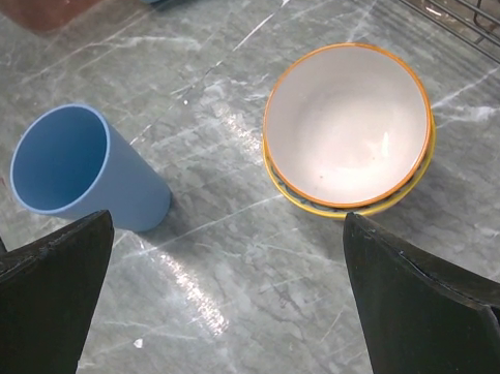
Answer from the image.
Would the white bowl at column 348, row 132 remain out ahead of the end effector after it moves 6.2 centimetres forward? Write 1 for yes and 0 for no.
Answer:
1
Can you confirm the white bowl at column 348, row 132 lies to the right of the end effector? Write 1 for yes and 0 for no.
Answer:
1
